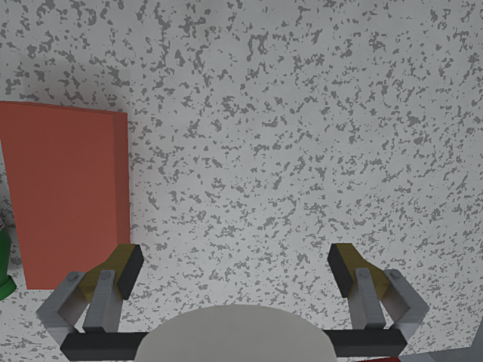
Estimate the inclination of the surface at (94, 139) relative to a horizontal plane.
0°
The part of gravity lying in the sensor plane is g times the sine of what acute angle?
19°
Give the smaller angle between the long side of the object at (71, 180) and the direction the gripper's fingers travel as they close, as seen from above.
84°
